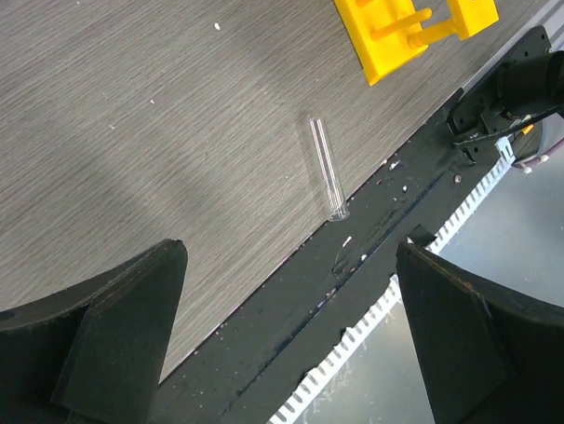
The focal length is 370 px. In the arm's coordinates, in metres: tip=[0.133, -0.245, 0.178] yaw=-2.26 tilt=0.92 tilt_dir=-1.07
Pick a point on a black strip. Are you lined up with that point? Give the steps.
Black strip: pixel (247, 368)
Spot straight below the gripper: (204, 215)
Gap right in the image ≈ 0.036 m
Gap up in the image ≈ -0.138 m
Image right, in the arm's axes = (cos(yaw), sin(yaw)) = (cos(-2.26), sin(-2.26)) = (-0.636, -0.772)
Image up, in the arm's axes = (-sin(yaw), cos(yaw)) = (0.772, -0.636)
Move = gap right × image right + gap up × image up = 0.036 × (-0.636, -0.772) + (-0.138) × (0.772, -0.636) = (-0.129, 0.060) m
Target = tip + move = (0.133, -0.245) + (-0.129, 0.060) = (0.004, -0.185) m
Distance to move = √((-0.129)² + 0.060²) = 0.142 m
Lined up (within 0.02 m)? 0.142 ≥ 0.02, so no
